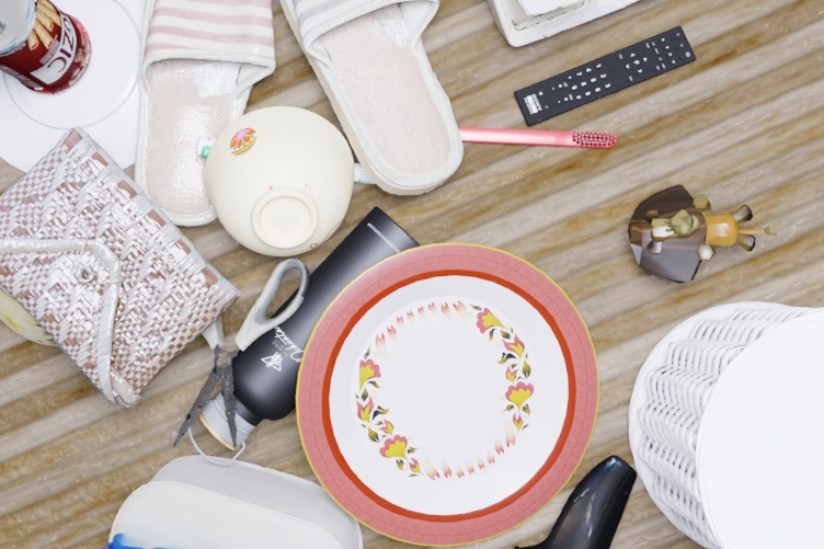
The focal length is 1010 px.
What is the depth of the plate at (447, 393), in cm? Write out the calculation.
Edge pixels: (443, 242), (443, 547)
Real span parallel to the image plane: about 22.8 cm
Apparent span = 547 - 242 = 305 px
Distance from the camera = focal length * real span / apparent span = 1010 * 22.8 / 305 = 75.5 cm
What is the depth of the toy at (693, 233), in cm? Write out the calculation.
Edge pixels: (627, 232), (776, 232)
Real span parallel to the image plane: about 11.0 cm
Apparent span = 776 - 627 = 149 px
Distance from the camera = focal length * real span / apparent span = 1010 * 11.0 / 149 = 74.6 cm
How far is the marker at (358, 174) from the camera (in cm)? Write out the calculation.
Edge pixels: (200, 148), (368, 175)
Real span parallel to the image plane: about 13.5 cm
Apparent span = sqrt((368 - 200)^2 + (175 - 148)^2) = 170 px
Distance from the camera = focal length * real span / apparent span = 1010 * 13.5 / 170 = 80.2 cm
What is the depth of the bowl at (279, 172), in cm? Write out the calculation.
Edge pixels: (203, 180), (354, 180)
Real span parallel to the image plane: about 11.4 cm
Apparent span = 354 - 203 = 151 px
Distance from the camera = focal length * real span / apparent span = 1010 * 11.4 / 151 = 76.3 cm
